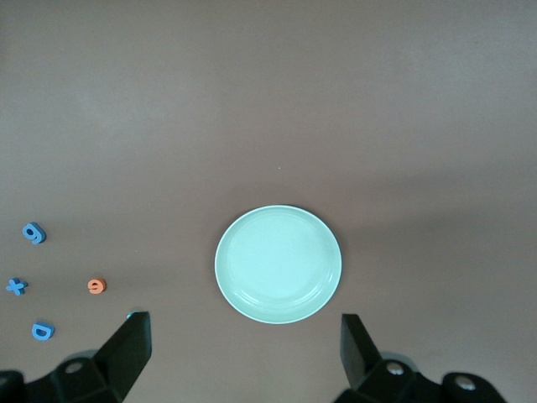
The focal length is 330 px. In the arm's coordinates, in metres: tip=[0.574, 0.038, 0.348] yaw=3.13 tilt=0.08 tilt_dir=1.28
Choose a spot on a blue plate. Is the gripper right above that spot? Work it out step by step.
Blue plate: pixel (278, 255)
Spot straight below the gripper: (265, 199)
Error right in the picture ≈ 0.020 m
Error up in the picture ≈ -0.094 m
Picture right, in the arm's axes = (cos(yaw), sin(yaw)) = (cos(3.13), sin(3.13)) = (-1.000, 0.012)
Picture up, in the arm's axes = (-sin(yaw), cos(yaw)) = (-0.012, -1.000)
Move = error right · picture right + error up · picture up = 0.020 · (-1.000, 0.012) + (-0.094) · (-0.012, -1.000) = (-0.019, 0.094) m
New position = tip + move = (0.574, 0.038) + (-0.019, 0.094) = (0.555, 0.132) m
Distance to move = √((-0.019)² + 0.094²) = 0.096 m
Lined up (within 0.02 m)? 0.096 ≥ 0.02, so no
